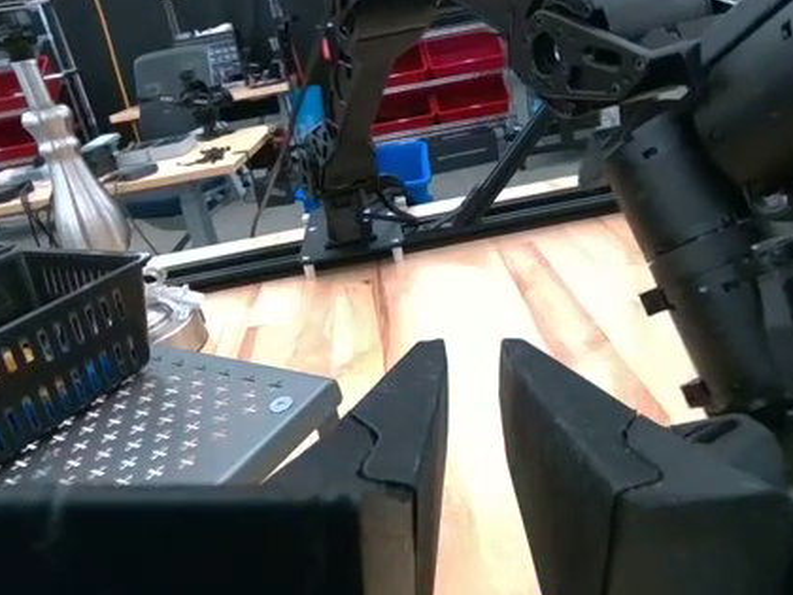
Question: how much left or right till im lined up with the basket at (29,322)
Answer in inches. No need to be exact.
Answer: left: 6

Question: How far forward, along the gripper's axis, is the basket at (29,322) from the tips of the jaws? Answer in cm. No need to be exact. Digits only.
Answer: 11

